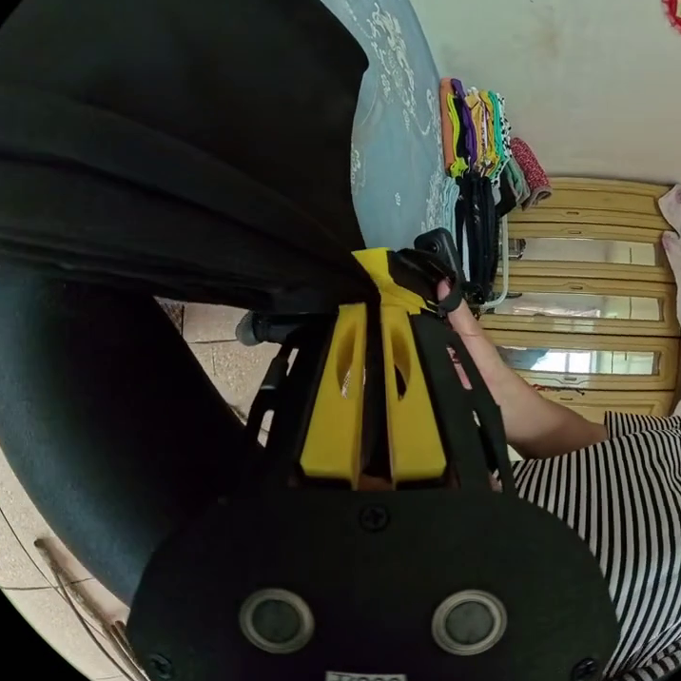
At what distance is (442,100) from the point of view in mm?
939

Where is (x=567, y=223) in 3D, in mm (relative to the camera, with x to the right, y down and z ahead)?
(1923, -970, 1616)

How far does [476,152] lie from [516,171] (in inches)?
29.03

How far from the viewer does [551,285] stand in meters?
1.77

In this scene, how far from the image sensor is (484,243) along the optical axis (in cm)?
101.6

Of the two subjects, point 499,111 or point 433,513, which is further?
point 499,111

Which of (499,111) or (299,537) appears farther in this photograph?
(499,111)

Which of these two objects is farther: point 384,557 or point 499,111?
point 499,111

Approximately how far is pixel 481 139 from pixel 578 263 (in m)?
1.54

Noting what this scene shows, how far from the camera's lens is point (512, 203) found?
144.9 cm

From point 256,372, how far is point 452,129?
1.36 meters

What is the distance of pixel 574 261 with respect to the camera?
1646mm

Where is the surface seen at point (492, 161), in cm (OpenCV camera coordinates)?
(69.9, -84.0, 94.8)

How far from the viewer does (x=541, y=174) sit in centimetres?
124.3

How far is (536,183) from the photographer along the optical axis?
1259mm

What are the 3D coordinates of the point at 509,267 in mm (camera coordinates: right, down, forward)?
(1468, -621, 1984)

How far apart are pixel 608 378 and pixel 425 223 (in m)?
2.26

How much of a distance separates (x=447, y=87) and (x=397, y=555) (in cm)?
167.5

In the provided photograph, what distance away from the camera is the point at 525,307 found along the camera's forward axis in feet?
6.42

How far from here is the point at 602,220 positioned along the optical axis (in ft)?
4.63

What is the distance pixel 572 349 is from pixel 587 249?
892 millimetres
